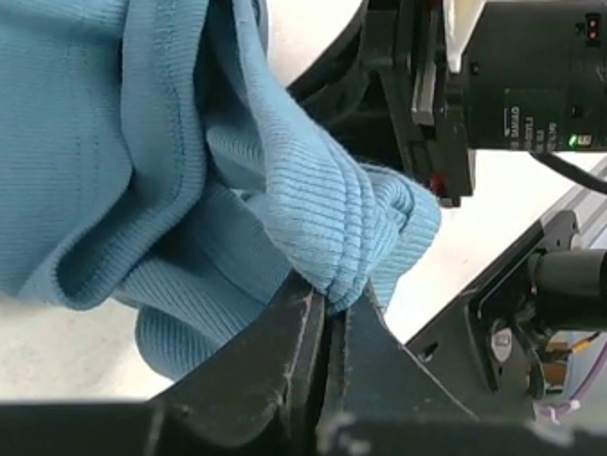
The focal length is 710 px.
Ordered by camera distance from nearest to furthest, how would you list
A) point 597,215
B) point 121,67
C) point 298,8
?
point 121,67, point 298,8, point 597,215

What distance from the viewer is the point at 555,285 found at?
1.677 ft

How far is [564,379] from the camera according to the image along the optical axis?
22.51 inches

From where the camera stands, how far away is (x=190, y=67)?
0.756 ft

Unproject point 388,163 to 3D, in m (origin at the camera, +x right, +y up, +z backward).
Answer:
(0.035, 0.027, -0.287)

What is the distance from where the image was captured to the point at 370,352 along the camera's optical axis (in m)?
0.096

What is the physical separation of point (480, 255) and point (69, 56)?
1.083 feet

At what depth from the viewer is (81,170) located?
245 millimetres

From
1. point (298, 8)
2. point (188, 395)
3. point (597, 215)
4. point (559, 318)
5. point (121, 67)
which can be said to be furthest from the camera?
point (597, 215)

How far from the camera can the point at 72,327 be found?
267mm

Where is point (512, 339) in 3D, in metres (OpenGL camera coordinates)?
(0.151, -0.080, -0.505)

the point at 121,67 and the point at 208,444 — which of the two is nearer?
the point at 208,444

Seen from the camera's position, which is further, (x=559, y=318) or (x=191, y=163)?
(x=559, y=318)

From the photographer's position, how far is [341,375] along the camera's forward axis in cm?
8.8

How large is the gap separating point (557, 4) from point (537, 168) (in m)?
0.353

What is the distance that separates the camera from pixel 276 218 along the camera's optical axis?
117mm

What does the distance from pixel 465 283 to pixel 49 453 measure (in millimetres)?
461

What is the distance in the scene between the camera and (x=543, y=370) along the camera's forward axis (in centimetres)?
54.0

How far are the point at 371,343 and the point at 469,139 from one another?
171 millimetres

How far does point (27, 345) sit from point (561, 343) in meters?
0.425

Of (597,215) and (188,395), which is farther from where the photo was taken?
(597,215)

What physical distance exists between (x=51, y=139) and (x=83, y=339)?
7.6 cm

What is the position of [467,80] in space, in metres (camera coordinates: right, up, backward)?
(0.056, 0.051, -0.237)
